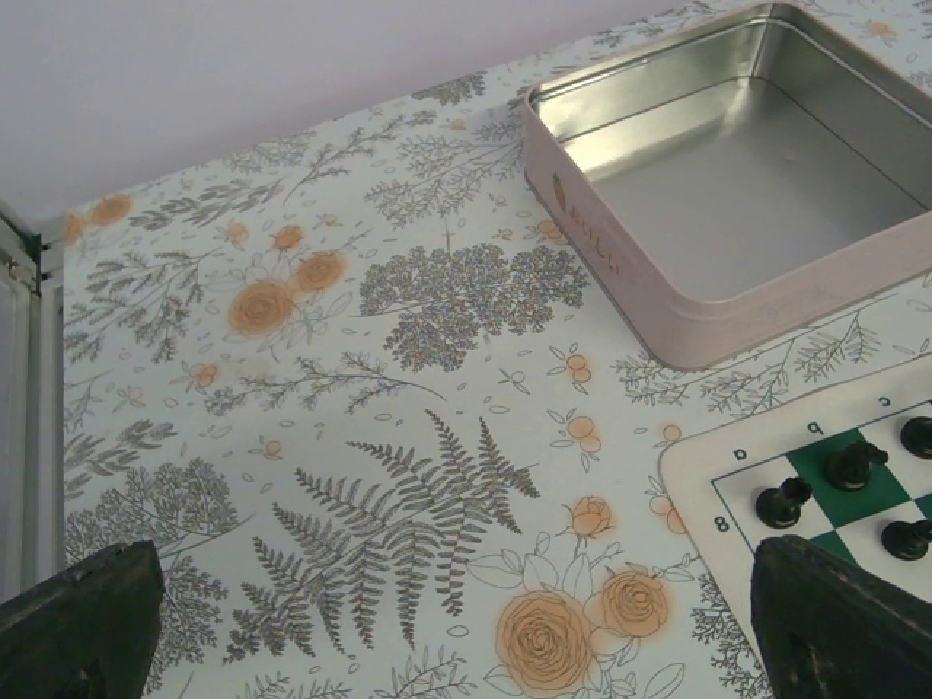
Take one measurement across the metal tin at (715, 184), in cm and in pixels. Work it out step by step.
True size ≈ 19.4 cm
Endpoints: (576, 246), (923, 94)
Apparent size = √((923 - 576)² + (246 - 94)²) = 379 px
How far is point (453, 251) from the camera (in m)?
0.380
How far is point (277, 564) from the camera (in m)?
0.290
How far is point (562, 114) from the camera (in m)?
0.391
